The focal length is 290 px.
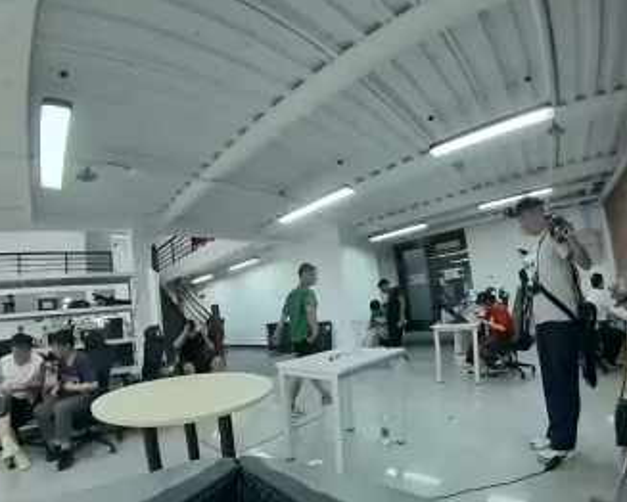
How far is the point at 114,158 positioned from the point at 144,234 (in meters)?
1.63

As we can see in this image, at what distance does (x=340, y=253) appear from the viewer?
594.9cm

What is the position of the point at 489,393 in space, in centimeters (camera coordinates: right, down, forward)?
(212.1, 151.7, 299.3)

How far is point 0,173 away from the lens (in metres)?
1.92

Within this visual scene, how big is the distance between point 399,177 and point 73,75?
3.80 metres

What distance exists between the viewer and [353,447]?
2056mm

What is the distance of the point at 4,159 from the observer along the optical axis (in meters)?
1.79

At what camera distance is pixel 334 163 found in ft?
12.65

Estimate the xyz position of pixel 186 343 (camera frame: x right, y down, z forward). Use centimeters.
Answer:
(-201.4, 147.2, 417.8)

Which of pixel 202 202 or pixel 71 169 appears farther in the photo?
pixel 202 202

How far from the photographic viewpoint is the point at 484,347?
11.850 feet

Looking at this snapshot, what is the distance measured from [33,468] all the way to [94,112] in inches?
124.11

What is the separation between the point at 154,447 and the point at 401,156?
13.359 ft

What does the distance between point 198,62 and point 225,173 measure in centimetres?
139.5

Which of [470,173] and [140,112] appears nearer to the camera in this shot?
[140,112]

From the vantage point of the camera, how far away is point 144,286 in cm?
371.0

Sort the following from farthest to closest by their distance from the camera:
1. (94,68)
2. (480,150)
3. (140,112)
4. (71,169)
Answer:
(480,150) → (71,169) → (140,112) → (94,68)

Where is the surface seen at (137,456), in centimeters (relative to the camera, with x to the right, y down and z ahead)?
(-145.5, 175.0, 175.8)

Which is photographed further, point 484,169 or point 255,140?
point 484,169

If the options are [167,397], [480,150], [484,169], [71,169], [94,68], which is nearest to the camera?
[167,397]

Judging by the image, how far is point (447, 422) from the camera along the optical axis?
2.38m

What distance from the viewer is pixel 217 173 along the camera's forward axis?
316.8 centimetres

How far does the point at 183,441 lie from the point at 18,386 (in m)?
1.69
